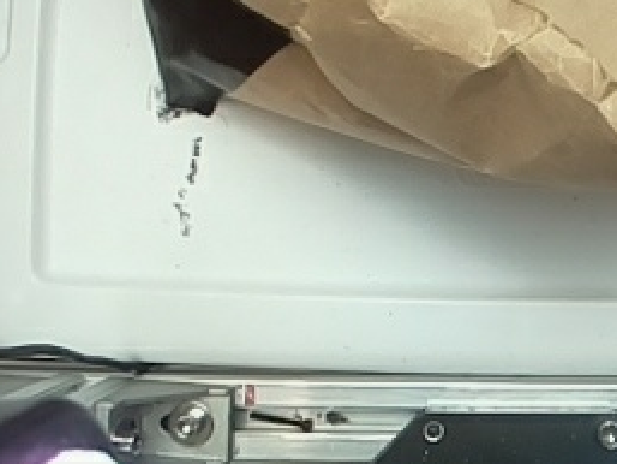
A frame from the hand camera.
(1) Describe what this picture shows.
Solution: Crumpled brown paper and a dark piece of material lie on a white surface with some black marks, next to a metal rail with screws.
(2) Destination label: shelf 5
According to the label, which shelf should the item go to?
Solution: The item should go to shelf 5.
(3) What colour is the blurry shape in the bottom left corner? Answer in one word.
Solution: Purple
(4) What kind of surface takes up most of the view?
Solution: It is a smooth white surface with a raised or recessed border.
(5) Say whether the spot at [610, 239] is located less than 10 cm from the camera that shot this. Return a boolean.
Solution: false
